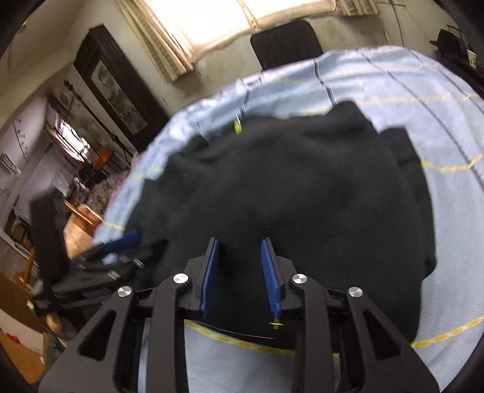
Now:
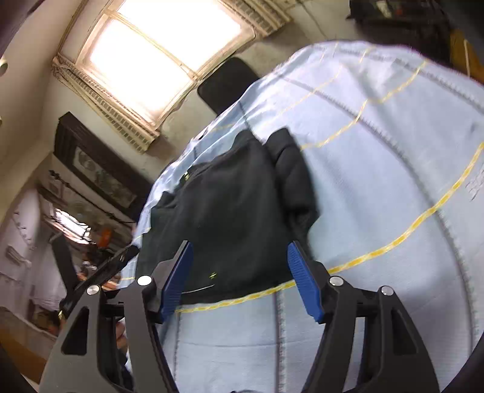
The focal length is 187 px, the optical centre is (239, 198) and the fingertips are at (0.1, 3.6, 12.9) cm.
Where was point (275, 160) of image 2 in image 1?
[400, 165]
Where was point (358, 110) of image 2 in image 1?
[471, 156]
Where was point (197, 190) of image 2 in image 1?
[267, 155]
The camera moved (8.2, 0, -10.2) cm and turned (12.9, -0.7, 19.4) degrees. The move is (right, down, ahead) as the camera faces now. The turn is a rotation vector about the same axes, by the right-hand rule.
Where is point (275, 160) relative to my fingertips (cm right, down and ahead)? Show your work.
In image 1: (400, 165)
Lens distortion: too large to triangulate
Depth by eye: about 22.7 cm
Right of the camera: about 4.5 cm
Down from the camera: about -4.7 cm
From the fingertips = (right, down, depth) - fingertips = (4.5, -4.7, 22.7) - (0.1, 3.6, 12.9) = (4.4, -8.3, 9.8) cm
Between the fingers? no
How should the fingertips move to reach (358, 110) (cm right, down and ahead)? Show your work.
In image 1: (471, 156)
Lens distortion: too large to triangulate
Depth by eye: about 19.3 cm
Right of the camera: about 15.9 cm
Down from the camera: about -11.9 cm
From the fingertips = (right, down, depth) - fingertips = (15.9, -11.9, 19.3) - (0.1, 3.6, 12.9) = (15.8, -15.5, 6.4) cm
Between the fingers? no
